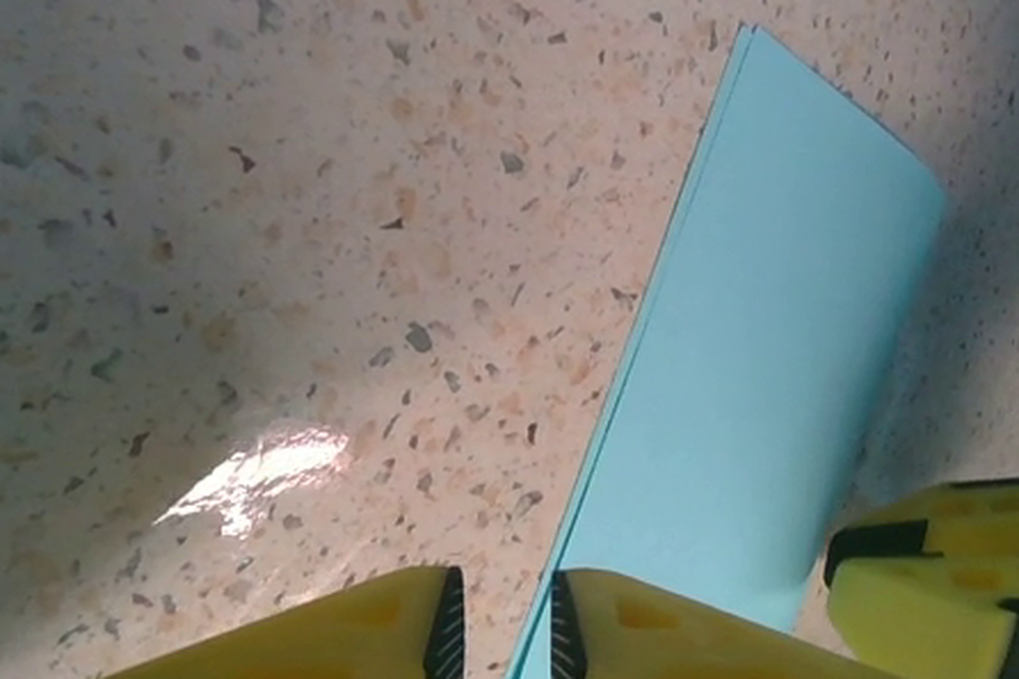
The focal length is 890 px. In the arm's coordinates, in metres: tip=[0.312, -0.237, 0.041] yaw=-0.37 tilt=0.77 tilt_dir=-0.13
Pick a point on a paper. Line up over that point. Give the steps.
Paper: at (771, 350)
Going straight down, the gripper lands at: (345, 494)
Gap right in the picture ~ 0.098 m
Gap up in the picture ~ -0.006 m, ignoring height (the point only appears above the landing spot because of the viewpoint)
Picture right, in the arm's axes = (cos(yaw), sin(yaw)) = (cos(-0.37), sin(-0.37)) = (0.932, -0.362)
Picture up, in the arm's axes = (-sin(yaw), cos(yaw)) = (0.362, 0.932)
Move = gap right * picture right + gap up * picture up = 0.098 * (0.932, -0.362) + (-0.006) * (0.362, 0.932) = (0.089, -0.041) m
Goal = tip + move = (0.312, -0.237) + (0.089, -0.041) = (0.401, -0.278) m
Distance to move = sqrt(0.089**2 + (-0.041)**2) = 0.098 m
Already lined up (within 0.02 m)? 0.098 >= 0.02, so no
